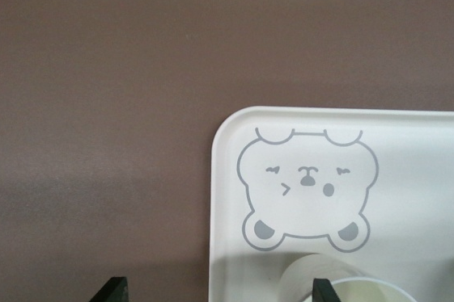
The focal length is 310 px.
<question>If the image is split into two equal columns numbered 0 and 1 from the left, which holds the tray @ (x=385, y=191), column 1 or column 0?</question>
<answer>Column 1.</answer>
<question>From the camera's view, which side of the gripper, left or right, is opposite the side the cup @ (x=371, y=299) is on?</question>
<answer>Left.</answer>
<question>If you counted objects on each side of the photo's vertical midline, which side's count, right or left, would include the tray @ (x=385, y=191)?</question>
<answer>Right.</answer>
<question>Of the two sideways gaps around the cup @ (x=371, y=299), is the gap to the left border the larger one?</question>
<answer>Yes.</answer>
